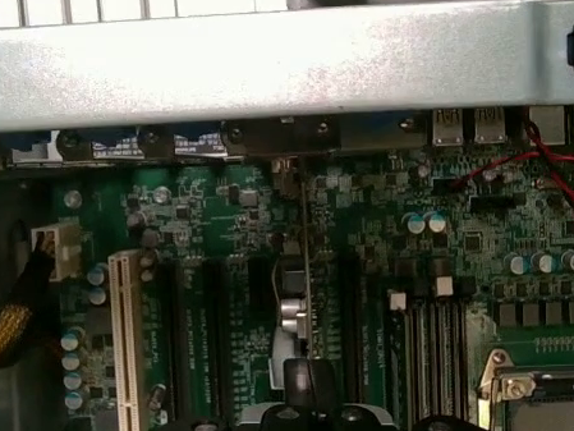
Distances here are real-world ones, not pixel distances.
Question: How much is the distance from the spot at (36, 81) to the spot at (5, 398)?
Answer: 7 inches

Question: Camera distance of the spot at (5, 398)?
Answer: 8 inches

Question: Tell me how far into the scene the spot at (36, 81) sits, measured from the camera.
Answer: 3 inches

Question: Find the depth of the spot at (170, 246).
Answer: 9 inches

Question: Which is at a greater distance from the camera, the spot at (412, 285) or the spot at (311, 131)?
Answer: the spot at (412, 285)

Question: 4 inches: is the spot at (335, 336) farther than that from the camera?
Answer: yes

Question: Need depth of the spot at (407, 413) from the camera.
Answer: 9 inches

